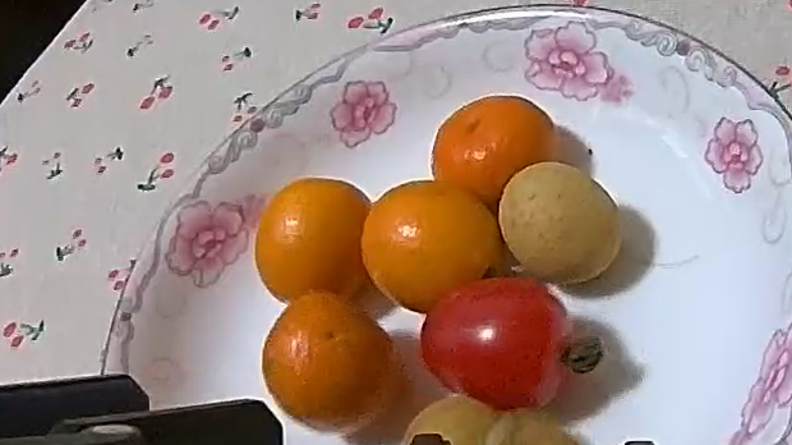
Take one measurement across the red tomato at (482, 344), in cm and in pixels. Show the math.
Physical size ~ 3.5 cm
Edge pixels: (419, 344), (567, 344)
Apparent size = 567 - 419 = 148 px
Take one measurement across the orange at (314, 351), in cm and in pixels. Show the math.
Physical size ~ 3.2 cm
Edge pixels: (280, 317), (375, 412)
Apparent size = sqrt((375 - 280)**2 + (412 - 317)**2) = 134 px
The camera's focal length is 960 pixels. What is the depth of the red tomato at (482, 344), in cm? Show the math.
Depth = focal length * physical size / apparent size = 960 * 3.5 / 148 = 22.7 cm
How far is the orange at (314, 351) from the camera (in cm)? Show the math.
Depth = focal length * physical size / apparent size = 960 * 3.2 / 134 = 22.9 cm
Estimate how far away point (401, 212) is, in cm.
23.6
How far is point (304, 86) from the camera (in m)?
0.280
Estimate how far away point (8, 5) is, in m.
0.468
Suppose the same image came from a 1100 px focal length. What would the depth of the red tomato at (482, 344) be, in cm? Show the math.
Depth = focal length * physical size / apparent size = 1100 * 3.5 / 148 = 26.0 cm
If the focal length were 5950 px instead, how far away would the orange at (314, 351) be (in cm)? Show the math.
Depth = focal length * physical size / apparent size = 5950 * 3.2 / 134 = 142.1 cm
